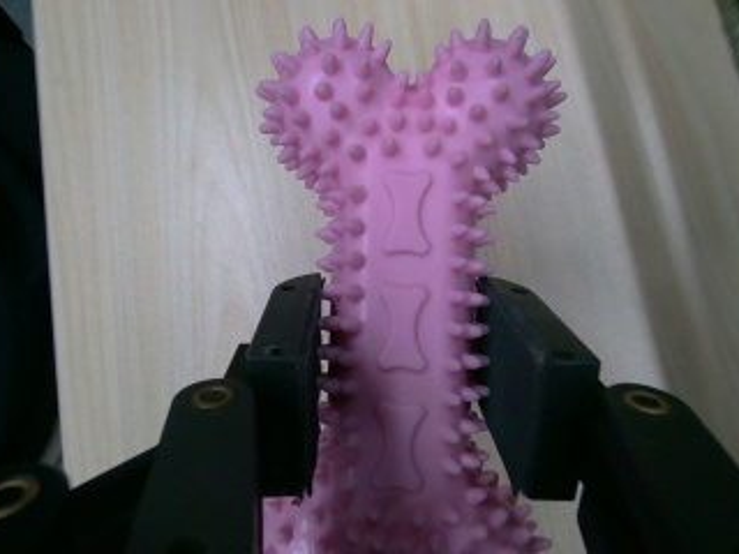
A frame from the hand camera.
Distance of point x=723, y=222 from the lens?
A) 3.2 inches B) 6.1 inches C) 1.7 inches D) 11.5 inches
B)
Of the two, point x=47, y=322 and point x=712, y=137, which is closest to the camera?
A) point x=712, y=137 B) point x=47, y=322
A)
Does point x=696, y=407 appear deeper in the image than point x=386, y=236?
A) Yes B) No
A)
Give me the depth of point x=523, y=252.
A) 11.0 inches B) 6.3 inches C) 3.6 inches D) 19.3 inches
B)
